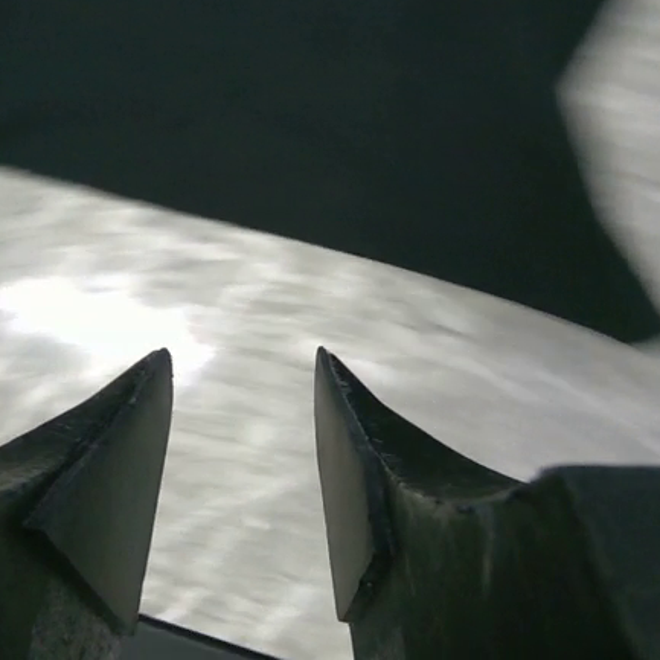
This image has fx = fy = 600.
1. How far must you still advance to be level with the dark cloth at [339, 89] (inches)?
7.0in
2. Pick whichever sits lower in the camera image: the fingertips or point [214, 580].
point [214, 580]
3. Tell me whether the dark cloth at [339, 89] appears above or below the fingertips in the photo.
above
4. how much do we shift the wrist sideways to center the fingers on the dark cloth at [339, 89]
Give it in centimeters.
right by 4.1cm
